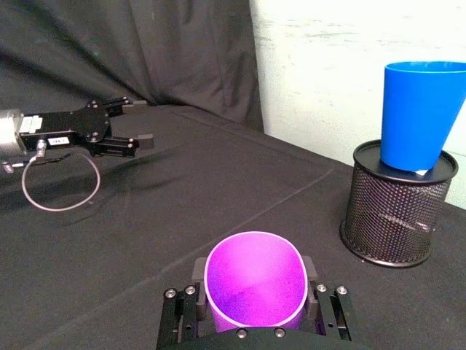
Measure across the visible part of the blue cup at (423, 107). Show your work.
Actual span ≈ 9.3 cm
Opposite edges: (420, 170), (426, 62)
Span in the image = √((426 - 420)² + (170 - 62)²) = 108 px
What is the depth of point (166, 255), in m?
0.31
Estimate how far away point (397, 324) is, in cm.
22.4
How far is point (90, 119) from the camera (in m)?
0.36
